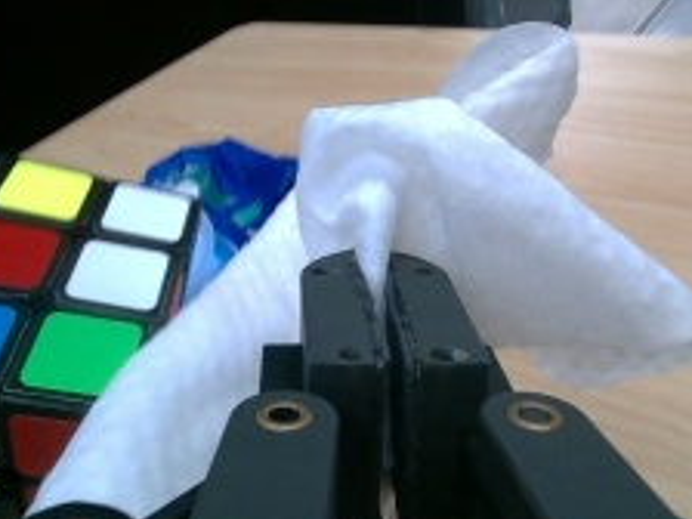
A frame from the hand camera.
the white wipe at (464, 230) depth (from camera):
0.105 m
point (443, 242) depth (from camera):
0.107 m
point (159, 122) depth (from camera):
0.525 m
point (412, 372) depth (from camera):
0.075 m
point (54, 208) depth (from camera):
0.128 m
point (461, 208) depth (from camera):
0.104 m
